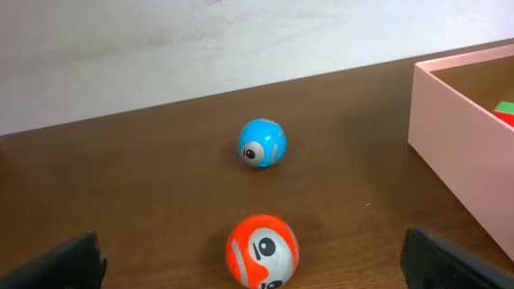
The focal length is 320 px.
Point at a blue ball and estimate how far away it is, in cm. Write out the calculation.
Position in the image: (261, 137)
Edges: (240, 135), (285, 150)
Size in pixels = sqrt((285 - 240)^2 + (150 - 135)^2) = 47 px
Physical size ≈ 5.7 cm
Distance from the camera = focal length * physical size / size in pixels = 320 * 5.7 / 47 = 38.8 cm
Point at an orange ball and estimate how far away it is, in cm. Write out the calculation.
Position in the image: (261, 254)
Edges: (245, 219), (279, 286)
Size in pixels = sqrt((279 - 245)^2 + (286 - 219)^2) = 75 px
Physical size ≈ 5.4 cm
Distance from the camera = focal length * physical size / size in pixels = 320 * 5.4 / 75 = 23.0 cm
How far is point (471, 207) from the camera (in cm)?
27.5
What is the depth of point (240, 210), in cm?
33.9
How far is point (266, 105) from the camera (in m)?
0.54
